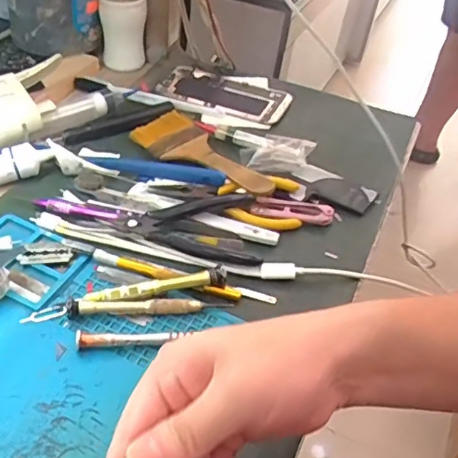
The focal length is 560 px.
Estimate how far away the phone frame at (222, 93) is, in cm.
63.7
